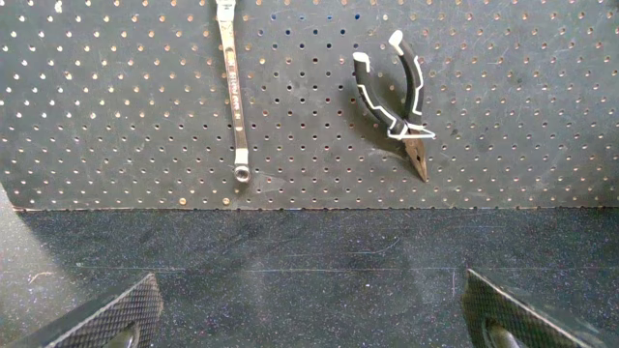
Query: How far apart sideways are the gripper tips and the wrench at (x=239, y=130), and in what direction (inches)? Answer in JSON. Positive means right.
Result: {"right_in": -3.3}
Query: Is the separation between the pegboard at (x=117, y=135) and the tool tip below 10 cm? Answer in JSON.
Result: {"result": false}
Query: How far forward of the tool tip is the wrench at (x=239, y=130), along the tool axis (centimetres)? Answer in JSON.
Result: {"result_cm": 24.9}
